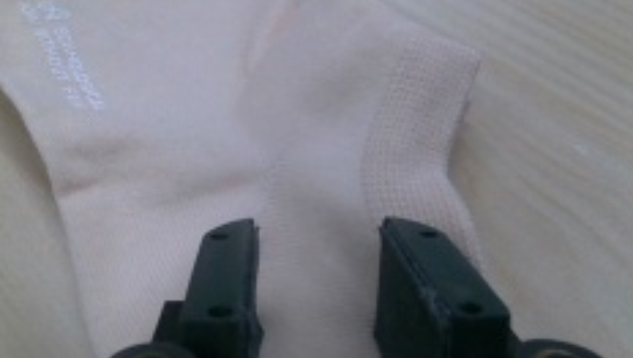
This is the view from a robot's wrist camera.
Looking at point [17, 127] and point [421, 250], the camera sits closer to point [421, 250].
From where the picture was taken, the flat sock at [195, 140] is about 121 millimeters away.
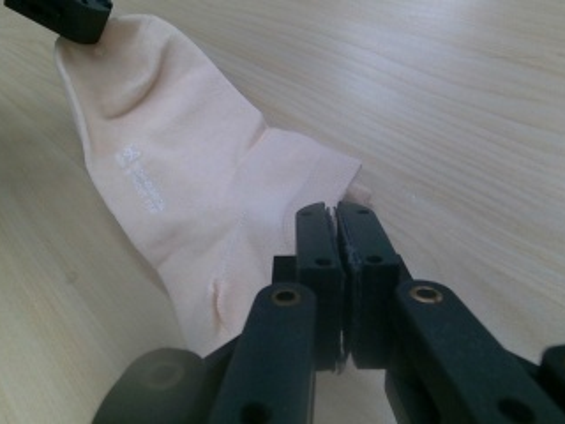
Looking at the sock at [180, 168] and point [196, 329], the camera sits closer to point [196, 329].
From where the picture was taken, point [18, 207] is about 213 millimeters away.
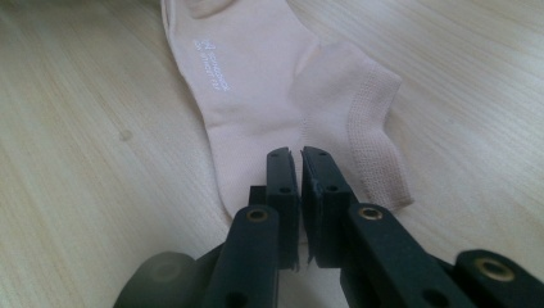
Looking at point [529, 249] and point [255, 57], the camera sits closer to point [529, 249].
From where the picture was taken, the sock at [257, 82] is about 136 millimeters away.
